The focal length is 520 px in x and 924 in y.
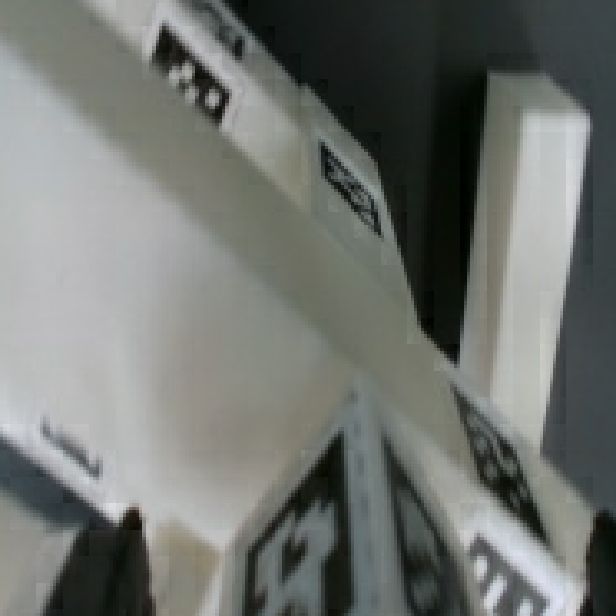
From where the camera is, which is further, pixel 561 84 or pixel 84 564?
pixel 561 84

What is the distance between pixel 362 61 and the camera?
17.4 cm

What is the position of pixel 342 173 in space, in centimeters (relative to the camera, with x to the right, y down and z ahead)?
(1.0, -2.2, 15.0)

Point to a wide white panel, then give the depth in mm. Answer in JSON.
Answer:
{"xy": [157, 286], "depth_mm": 81}

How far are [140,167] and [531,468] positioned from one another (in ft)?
0.31

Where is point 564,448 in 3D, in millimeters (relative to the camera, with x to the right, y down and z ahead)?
(108, 33, 217)

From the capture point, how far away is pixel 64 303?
8.1 cm

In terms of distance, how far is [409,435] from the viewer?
91mm

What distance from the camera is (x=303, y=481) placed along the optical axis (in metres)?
0.08

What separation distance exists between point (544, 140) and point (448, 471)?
0.09 meters

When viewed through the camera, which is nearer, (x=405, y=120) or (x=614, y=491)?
(x=405, y=120)

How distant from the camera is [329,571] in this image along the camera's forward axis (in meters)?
0.07

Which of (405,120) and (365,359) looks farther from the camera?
(405,120)

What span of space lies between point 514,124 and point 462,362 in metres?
0.06

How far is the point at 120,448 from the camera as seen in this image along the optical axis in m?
0.09

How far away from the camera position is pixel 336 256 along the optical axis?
0.11m

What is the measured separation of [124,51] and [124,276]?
0.03 m

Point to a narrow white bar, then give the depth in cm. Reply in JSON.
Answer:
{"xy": [528, 236], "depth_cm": 15.8}

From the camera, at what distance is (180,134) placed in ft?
0.30
